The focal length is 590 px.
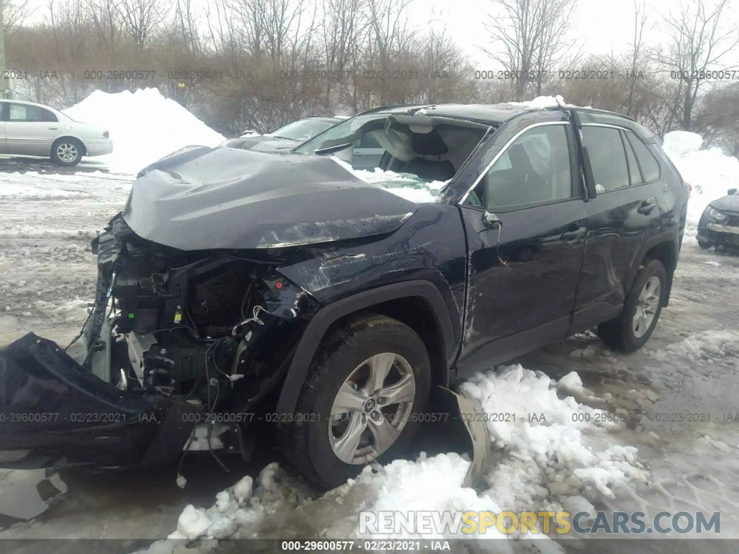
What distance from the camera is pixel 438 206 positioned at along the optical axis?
3131mm

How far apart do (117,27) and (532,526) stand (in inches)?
1267

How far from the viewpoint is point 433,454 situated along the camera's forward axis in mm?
3221

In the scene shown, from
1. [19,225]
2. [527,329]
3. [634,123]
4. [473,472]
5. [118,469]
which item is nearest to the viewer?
[118,469]

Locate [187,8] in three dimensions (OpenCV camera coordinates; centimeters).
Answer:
(-890, -1313, 2862)

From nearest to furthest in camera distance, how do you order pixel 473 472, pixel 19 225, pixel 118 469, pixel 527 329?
pixel 118 469 < pixel 473 472 < pixel 527 329 < pixel 19 225

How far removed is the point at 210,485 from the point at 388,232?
1.52 metres

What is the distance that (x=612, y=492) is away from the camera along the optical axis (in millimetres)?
3113

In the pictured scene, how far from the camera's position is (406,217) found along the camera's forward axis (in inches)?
116

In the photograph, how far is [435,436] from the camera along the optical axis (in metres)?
3.35

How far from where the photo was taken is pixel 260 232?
8.46ft

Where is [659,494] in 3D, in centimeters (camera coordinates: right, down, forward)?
(155, 116, 314)

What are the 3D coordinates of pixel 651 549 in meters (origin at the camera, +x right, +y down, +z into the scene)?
(1.32, 1.28, 2.75)

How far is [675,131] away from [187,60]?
20794 millimetres

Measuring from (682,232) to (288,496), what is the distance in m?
4.15

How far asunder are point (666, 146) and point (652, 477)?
2082cm

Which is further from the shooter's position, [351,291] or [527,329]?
[527,329]

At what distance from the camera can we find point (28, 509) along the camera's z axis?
8.70 ft

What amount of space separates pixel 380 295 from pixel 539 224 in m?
1.33

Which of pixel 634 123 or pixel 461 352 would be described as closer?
pixel 461 352

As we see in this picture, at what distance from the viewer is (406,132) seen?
13.5 feet

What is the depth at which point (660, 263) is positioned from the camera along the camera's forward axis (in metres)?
4.96
